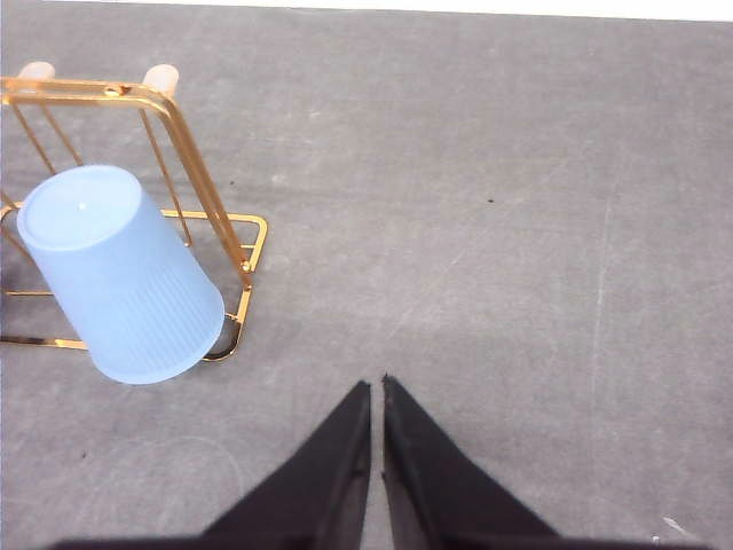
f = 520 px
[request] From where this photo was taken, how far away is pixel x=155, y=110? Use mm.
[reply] 255mm
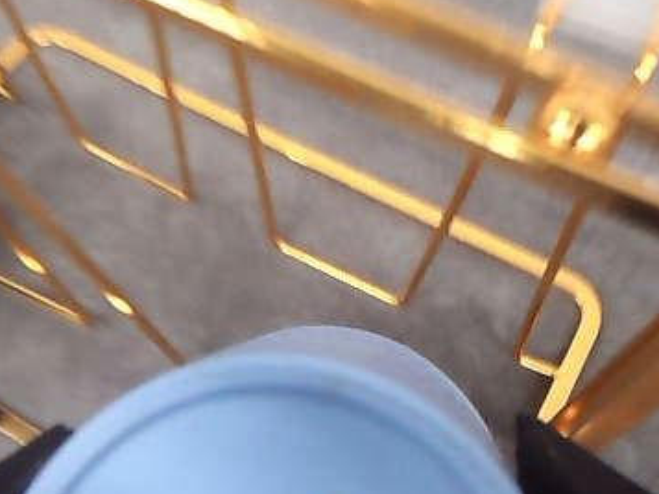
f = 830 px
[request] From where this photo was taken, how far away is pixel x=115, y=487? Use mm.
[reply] 80mm
